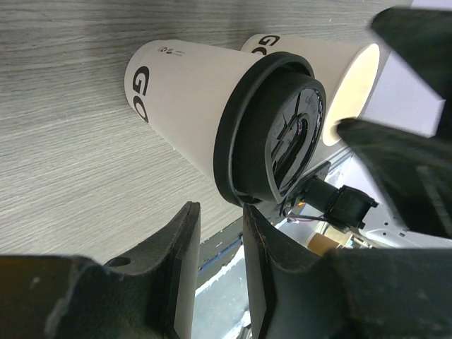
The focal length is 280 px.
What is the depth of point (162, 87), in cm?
16.3
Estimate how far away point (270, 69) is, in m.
0.129
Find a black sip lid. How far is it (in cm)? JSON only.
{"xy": [269, 132], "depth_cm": 12.3}
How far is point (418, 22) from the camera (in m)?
0.126
